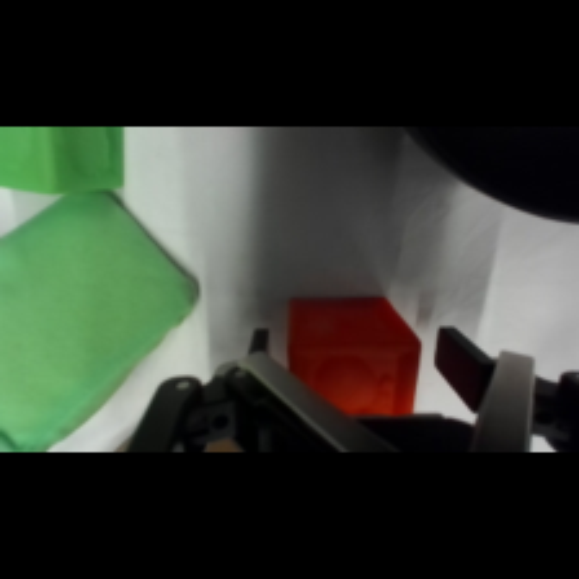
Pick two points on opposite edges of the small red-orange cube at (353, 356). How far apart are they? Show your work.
True size ≈ 5.7 cm
Edge pixels: (288, 356), (420, 356)
Size in the image = 420 - 288 = 132 px
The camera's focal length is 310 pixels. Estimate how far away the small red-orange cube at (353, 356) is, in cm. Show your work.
Distance from the camera = focal length × true size / size in the image = 310 × 5.7 / 132 = 13.4 cm
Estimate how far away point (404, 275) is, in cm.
17.5
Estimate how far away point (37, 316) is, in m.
0.13
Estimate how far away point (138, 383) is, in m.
0.19
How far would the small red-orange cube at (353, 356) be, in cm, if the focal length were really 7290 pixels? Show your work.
Distance from the camera = focal length × true size / size in the image = 7290 × 5.7 / 132 = 314.8 cm
